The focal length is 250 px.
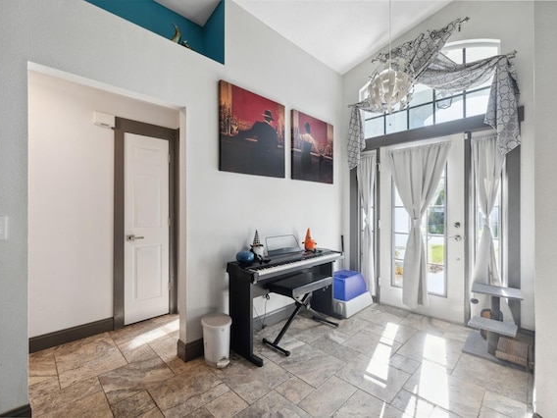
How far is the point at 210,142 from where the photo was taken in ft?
7.93

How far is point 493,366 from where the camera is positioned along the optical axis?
6.89 feet

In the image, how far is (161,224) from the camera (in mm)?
3163

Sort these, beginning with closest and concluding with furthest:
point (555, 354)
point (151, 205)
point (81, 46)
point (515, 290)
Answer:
point (555, 354), point (81, 46), point (515, 290), point (151, 205)

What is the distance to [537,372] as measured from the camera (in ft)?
4.81

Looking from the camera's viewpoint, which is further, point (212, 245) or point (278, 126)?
point (278, 126)

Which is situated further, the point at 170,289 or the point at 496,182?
the point at 170,289

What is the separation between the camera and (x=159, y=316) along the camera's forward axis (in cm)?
316

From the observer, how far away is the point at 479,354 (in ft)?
7.34

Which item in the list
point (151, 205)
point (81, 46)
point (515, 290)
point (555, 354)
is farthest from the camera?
point (151, 205)

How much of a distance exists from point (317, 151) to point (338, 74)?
1469 mm

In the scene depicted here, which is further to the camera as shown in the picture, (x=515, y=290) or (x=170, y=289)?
(x=170, y=289)

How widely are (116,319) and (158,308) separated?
453mm

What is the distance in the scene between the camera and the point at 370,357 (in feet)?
7.42

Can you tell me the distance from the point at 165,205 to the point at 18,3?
6.67 feet

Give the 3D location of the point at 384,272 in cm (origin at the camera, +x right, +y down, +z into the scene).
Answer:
(151, 90, 348)

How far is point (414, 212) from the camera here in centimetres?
314

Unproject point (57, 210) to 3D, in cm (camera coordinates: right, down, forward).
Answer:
(-215, 1, 249)

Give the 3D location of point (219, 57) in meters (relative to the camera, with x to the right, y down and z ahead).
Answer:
(-0.61, -1.58, 2.61)

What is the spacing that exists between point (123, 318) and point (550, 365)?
11.9 ft

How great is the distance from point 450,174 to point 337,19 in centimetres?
227

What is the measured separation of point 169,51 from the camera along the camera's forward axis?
7.11 ft

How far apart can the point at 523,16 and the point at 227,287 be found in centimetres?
401
